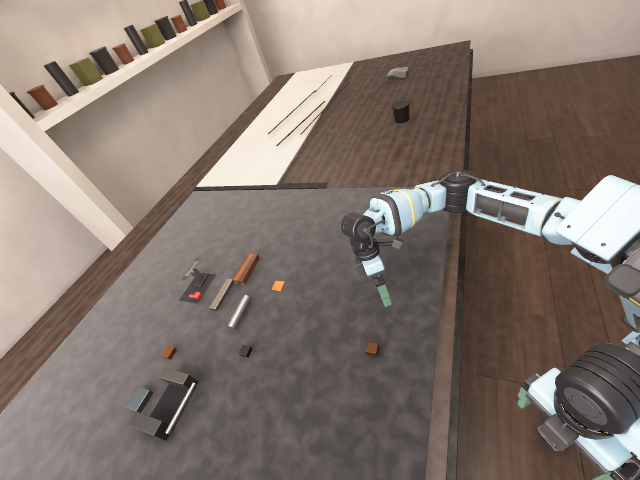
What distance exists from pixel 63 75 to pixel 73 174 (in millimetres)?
610

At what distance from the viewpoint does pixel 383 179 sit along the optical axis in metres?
1.415

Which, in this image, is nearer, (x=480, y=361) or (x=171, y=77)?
(x=480, y=361)

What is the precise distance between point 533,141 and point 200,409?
2929mm

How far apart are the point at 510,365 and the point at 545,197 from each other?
1.092 meters

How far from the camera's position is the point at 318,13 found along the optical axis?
11.813 feet

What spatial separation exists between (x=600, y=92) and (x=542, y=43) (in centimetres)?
82.0

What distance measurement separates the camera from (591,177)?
7.039 feet

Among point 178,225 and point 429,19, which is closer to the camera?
point 178,225

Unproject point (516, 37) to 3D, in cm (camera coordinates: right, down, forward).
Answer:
(197.7, -203.7, 321.2)

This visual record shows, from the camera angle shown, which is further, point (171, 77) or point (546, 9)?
point (546, 9)

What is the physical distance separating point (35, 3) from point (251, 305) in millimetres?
2265

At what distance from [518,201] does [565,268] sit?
1370 millimetres

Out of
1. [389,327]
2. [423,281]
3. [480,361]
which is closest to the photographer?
[389,327]

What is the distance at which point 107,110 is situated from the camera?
2.254m

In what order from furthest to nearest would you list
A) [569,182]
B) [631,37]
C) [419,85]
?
1. [631,37]
2. [569,182]
3. [419,85]

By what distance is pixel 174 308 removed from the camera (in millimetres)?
1193

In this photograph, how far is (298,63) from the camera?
408.3cm

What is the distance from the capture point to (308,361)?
905 mm

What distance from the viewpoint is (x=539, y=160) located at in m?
2.392

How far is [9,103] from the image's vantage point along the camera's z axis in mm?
1565

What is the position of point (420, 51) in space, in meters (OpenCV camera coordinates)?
(0.748, -1.404, 2.378)

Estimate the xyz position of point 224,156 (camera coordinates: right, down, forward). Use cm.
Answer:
(-59.2, -51.8, 198.0)
